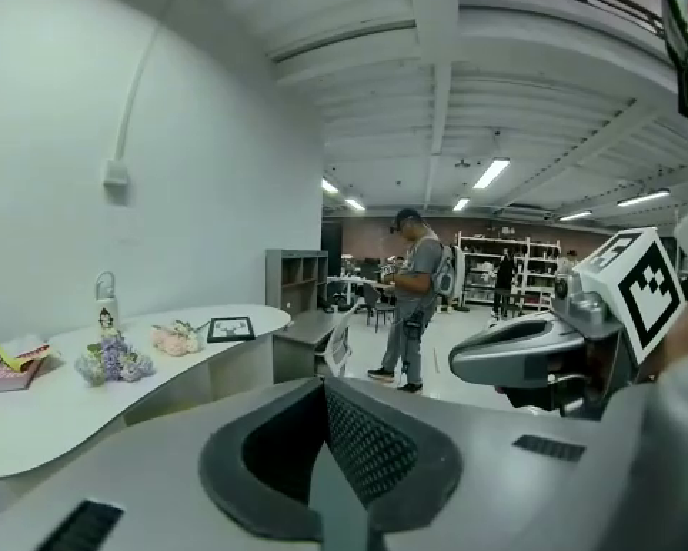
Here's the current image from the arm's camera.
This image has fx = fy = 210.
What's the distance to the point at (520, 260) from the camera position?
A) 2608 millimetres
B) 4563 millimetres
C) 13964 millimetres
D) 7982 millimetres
B)
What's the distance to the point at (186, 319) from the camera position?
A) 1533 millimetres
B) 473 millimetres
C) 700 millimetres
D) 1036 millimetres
C)
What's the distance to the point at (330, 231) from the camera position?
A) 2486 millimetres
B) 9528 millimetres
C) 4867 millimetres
A)
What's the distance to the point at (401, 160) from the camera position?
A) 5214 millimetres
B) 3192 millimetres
B)
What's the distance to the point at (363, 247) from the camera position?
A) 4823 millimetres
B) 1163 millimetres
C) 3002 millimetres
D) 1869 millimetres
A)
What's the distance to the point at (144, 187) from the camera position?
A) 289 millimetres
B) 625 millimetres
B)
